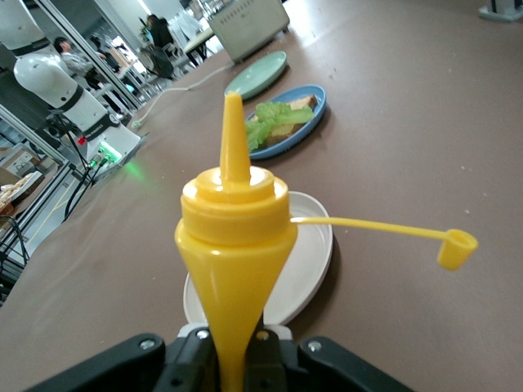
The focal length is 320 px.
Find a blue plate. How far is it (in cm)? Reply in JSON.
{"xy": [306, 90], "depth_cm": 61.2}
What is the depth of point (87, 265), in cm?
65.5
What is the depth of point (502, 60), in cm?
39.6
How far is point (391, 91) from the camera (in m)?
0.485
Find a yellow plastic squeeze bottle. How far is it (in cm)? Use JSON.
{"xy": [234, 234], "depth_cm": 9.8}
